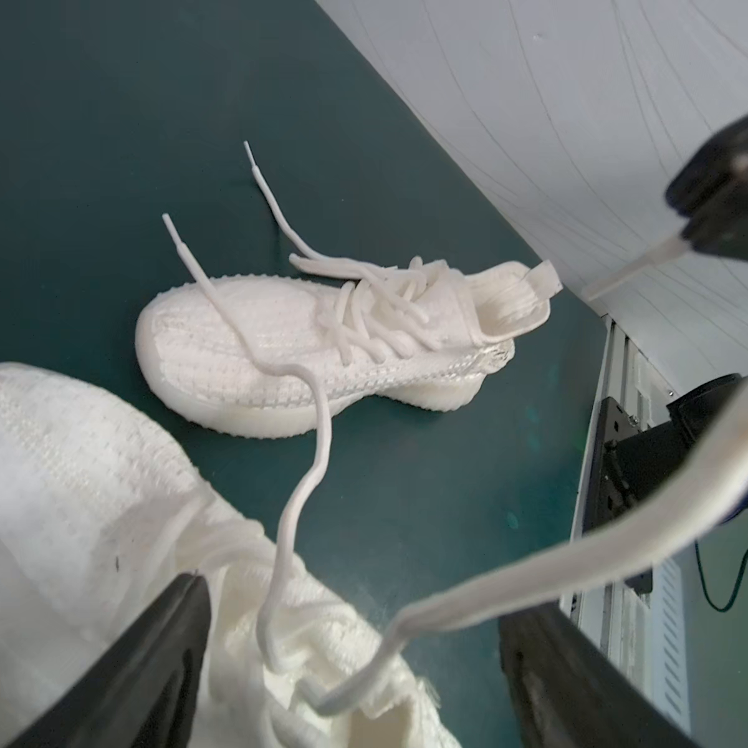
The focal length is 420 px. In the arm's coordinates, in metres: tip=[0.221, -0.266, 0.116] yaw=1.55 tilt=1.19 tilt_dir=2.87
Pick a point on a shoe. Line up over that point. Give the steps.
Shoe: pixel (53, 507)
Spot straight below the gripper: (277, 624)
Offset right in the image ≈ -0.067 m
Offset up in the image ≈ 0.028 m
Image right, in the arm's axes = (cos(yaw), sin(yaw)) = (cos(1.55), sin(1.55)) = (0.021, 1.000)
Image up, in the arm's axes = (-sin(yaw), cos(yaw)) = (-1.000, 0.021)
Move = offset right × image right + offset up × image up = -0.067 × (0.021, 1.000) + 0.028 × (-1.000, 0.021) = (-0.029, -0.066) m
Target = tip + move = (0.221, -0.266) + (-0.029, -0.066) = (0.192, -0.332) m
Length of the move = √((-0.029)² + (-0.066)²) = 0.072 m
Lined up to begin with (within 0.02 m)? 0.072 ≥ 0.02, so no
